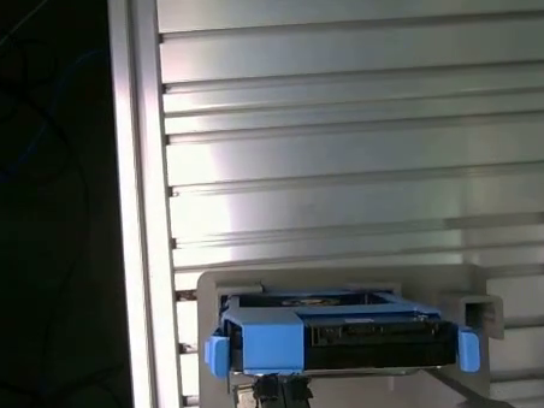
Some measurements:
For this image, is the point at (281, 41) less than 20 centimeters away from the camera? True or false?
false
The disk seen at (346, 336): more than 39 centimeters from the lens or not? True or false?
false
How far is the point at (285, 4) from me, looking through this camera?
Depth: 37.4 centimeters.
